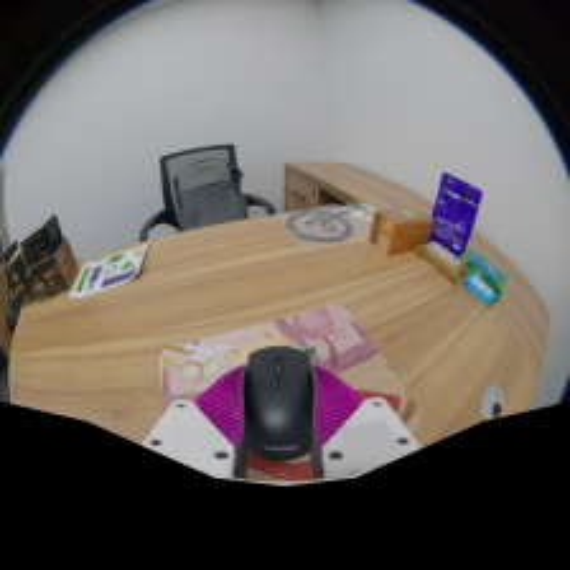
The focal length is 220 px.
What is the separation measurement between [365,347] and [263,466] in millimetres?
181

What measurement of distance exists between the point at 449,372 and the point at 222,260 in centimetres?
40.9

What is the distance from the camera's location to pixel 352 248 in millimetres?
440

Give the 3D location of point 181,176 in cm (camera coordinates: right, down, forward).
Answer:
(-49.1, -50.8, 88.6)

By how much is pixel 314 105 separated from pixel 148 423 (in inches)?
74.19

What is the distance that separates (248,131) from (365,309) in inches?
58.60

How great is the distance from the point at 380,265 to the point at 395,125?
1.031m

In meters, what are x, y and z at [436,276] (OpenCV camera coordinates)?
(0.310, -0.016, 0.381)

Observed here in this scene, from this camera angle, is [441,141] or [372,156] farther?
[372,156]

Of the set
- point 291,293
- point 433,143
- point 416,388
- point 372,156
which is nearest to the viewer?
point 416,388

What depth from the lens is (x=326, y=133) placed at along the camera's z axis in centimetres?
142.7

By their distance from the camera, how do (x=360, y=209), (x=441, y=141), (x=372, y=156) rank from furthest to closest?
1. (x=372, y=156)
2. (x=441, y=141)
3. (x=360, y=209)

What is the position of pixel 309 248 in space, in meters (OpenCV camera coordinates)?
(0.047, -0.070, 0.432)

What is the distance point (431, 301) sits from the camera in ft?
1.064

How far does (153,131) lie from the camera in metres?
0.993

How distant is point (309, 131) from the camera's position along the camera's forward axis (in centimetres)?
138.3

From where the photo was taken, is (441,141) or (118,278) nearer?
(118,278)

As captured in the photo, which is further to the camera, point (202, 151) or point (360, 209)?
point (202, 151)

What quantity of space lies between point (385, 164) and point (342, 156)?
1.425 feet

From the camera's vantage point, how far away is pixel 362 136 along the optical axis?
3.679ft

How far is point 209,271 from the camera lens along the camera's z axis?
367 mm

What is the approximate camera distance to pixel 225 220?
96.4 centimetres

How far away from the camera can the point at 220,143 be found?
1.243 metres
